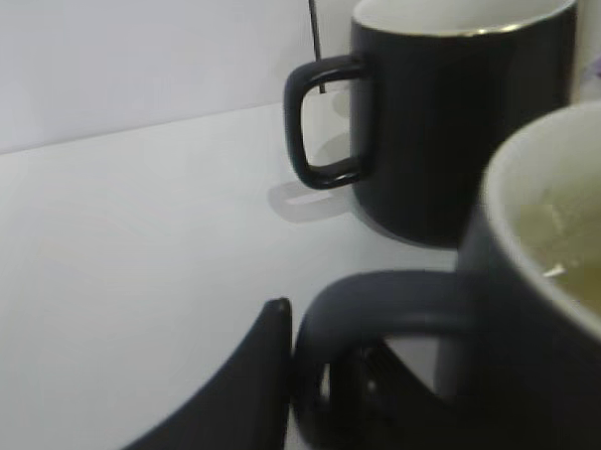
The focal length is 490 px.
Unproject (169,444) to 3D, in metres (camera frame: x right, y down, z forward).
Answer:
(-0.017, 0.028, 0.064)

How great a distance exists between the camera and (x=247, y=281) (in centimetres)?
19.6

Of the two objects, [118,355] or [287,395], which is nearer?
[287,395]

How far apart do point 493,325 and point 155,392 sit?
11.8 centimetres

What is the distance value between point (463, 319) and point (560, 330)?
0.016 meters

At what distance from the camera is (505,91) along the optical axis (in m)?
0.161

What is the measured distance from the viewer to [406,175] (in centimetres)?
18.6

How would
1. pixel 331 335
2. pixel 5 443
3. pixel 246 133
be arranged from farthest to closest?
pixel 246 133, pixel 5 443, pixel 331 335

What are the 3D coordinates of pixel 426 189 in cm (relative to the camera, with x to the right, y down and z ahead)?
(4.7, -1.4, 18.4)

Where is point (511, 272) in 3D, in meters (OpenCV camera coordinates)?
(0.031, 0.007, 0.073)

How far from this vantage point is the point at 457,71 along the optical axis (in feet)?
0.518

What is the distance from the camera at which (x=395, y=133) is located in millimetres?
180

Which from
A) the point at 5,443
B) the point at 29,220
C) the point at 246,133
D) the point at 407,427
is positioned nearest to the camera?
the point at 407,427

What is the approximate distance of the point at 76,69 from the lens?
1.014 feet

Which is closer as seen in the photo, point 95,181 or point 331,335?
point 331,335

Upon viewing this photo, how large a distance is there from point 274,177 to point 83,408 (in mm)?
142

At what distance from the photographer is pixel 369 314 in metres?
0.085

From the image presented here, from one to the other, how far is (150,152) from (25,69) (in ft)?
0.310

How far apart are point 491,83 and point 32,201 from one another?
9.50 inches

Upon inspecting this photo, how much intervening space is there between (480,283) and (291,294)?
0.371 ft

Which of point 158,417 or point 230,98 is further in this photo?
point 230,98

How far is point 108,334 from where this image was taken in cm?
18.3

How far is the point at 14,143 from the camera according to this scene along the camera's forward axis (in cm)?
33.0
